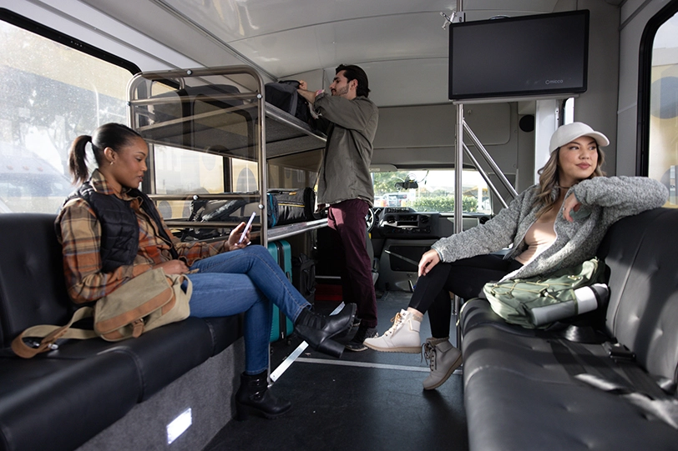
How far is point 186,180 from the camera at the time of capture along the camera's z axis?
11.3ft

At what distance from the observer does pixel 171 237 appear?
236cm

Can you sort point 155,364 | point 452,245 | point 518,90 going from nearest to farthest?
point 155,364, point 452,245, point 518,90

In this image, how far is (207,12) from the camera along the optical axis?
10.8 feet

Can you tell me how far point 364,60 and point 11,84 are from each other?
353 cm

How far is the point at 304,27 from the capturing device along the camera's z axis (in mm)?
3898

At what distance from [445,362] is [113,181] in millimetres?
2032

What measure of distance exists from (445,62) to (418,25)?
1.10 m

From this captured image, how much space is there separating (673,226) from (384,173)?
16.8 feet

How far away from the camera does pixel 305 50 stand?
4449 mm

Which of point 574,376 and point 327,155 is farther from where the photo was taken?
point 327,155

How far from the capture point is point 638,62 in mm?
2639

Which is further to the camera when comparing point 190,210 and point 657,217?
point 190,210

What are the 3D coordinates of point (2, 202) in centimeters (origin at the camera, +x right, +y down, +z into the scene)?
(-179, -12, 221)

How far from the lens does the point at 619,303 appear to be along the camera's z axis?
1.73 meters

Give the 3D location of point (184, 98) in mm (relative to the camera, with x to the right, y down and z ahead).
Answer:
(-1035, -852, 2793)

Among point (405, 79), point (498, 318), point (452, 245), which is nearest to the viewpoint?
point (498, 318)

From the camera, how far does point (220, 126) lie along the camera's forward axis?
2.96m

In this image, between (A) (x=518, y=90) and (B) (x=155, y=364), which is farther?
(A) (x=518, y=90)

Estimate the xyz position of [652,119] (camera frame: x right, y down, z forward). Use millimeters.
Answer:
(1914, -647, 2539)

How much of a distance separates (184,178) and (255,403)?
6.54ft

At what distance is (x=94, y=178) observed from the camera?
1844mm

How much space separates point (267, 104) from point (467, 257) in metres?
1.55
